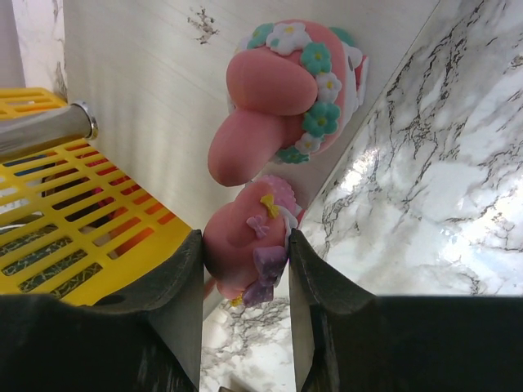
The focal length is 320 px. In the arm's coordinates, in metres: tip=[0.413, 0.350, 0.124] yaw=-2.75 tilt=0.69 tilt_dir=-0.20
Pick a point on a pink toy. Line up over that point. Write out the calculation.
Pink toy: at (297, 73)
Spot straight below the gripper: (250, 240)
Gap right in the picture ~ 0.031 m
Gap up in the picture ~ 0.077 m
Picture right, in the arm's axes = (cos(yaw), sin(yaw)) = (cos(-2.75), sin(-2.75)) = (-0.924, -0.382)
Picture up, in the arm's axes = (-sin(yaw), cos(yaw)) = (0.382, -0.924)
Move = gap right * picture right + gap up * picture up = 0.031 * (-0.924, -0.382) + 0.077 * (0.382, -0.924) = (0.001, -0.083) m
New position = tip + move = (0.413, 0.350) + (0.001, -0.083) = (0.414, 0.267) m
Distance to move = sqrt(0.001**2 + (-0.083)**2) = 0.083 m
Lined up to begin with (within 0.02 m)? 0.083 >= 0.02, so no
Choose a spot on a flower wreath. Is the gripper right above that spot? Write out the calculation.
Flower wreath: at (283, 38)
Spot straight below the gripper: (250, 240)
Gap right in the picture ~ 0.023 m
Gap up in the picture ~ 0.086 m
Picture right, in the arm's axes = (cos(yaw), sin(yaw)) = (cos(-2.75), sin(-2.75)) = (-0.924, -0.382)
Picture up, in the arm's axes = (-sin(yaw), cos(yaw)) = (0.382, -0.924)
Move = gap right * picture right + gap up * picture up = 0.023 * (-0.924, -0.382) + 0.086 * (0.382, -0.924) = (0.012, -0.088) m
New position = tip + move = (0.413, 0.350) + (0.012, -0.088) = (0.425, 0.262) m
Distance to move = sqrt(0.012**2 + (-0.088)**2) = 0.089 m
Lined up (within 0.02 m)? 0.089 >= 0.02, so no
